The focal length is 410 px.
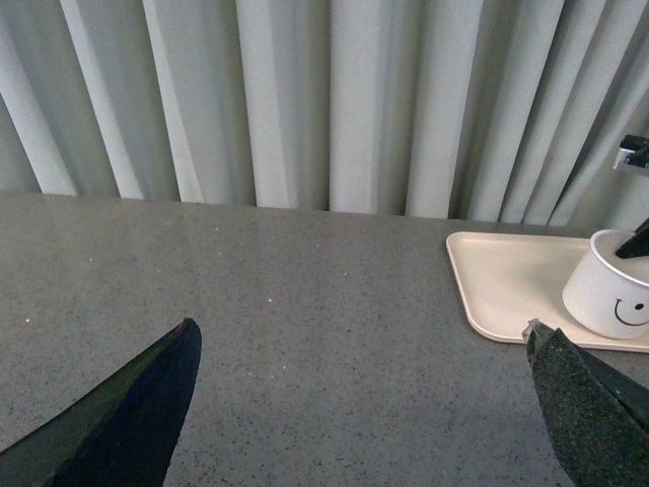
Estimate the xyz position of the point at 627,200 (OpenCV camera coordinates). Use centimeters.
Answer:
(47.2, -7.6, 62.3)

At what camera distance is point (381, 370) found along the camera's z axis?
0.395 metres

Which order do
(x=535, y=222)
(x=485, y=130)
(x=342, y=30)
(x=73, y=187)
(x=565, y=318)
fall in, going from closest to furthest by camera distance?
(x=565, y=318), (x=342, y=30), (x=485, y=130), (x=535, y=222), (x=73, y=187)

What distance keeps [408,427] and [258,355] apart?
0.527 feet

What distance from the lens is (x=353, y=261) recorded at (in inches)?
22.16

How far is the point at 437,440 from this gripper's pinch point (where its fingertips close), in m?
0.281

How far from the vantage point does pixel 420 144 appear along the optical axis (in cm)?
61.5

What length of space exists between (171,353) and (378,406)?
31.1cm

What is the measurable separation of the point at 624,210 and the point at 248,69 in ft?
2.016

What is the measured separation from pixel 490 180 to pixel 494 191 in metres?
0.020

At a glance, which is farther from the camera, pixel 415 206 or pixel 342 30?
pixel 415 206

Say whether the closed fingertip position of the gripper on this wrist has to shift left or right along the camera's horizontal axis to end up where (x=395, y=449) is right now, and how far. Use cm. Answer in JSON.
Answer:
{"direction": "right", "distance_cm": 5.0}

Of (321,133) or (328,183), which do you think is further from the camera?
(328,183)

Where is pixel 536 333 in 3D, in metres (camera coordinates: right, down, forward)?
(0.051, 0.020, 0.096)

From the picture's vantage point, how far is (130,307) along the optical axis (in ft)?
1.556

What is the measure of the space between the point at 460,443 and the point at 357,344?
13.7 cm

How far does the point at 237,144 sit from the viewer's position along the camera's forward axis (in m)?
0.678

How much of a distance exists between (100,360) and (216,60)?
440 mm

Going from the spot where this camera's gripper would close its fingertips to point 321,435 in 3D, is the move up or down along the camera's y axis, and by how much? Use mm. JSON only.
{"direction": "down", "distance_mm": 133}

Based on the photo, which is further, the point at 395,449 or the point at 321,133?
the point at 321,133

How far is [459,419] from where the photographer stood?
0.348m

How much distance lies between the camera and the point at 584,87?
0.523 metres

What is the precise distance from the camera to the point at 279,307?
1.560 ft

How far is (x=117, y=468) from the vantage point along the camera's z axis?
0.223ft

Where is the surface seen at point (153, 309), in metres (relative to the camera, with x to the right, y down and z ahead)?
(-0.199, 0.071, 0.472)

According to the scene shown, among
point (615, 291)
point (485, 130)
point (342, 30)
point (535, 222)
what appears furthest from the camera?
point (535, 222)

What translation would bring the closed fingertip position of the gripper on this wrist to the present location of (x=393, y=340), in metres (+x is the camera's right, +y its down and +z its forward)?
(0.066, 0.075, 0.328)
